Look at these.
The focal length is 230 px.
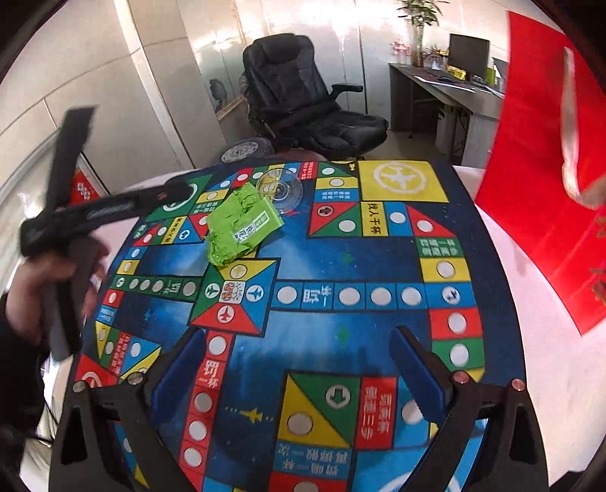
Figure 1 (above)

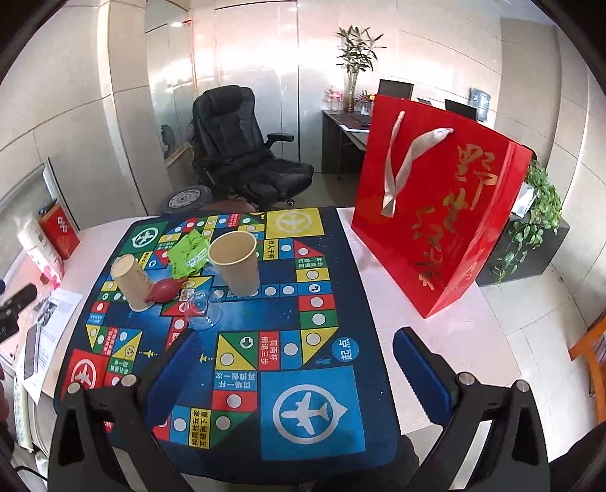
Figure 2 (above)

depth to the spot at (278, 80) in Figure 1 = 44.5 inches
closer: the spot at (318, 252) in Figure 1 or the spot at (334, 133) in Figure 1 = the spot at (318, 252) in Figure 1
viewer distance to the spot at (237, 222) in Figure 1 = 11.3 inches
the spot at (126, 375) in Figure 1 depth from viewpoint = 7.9 inches
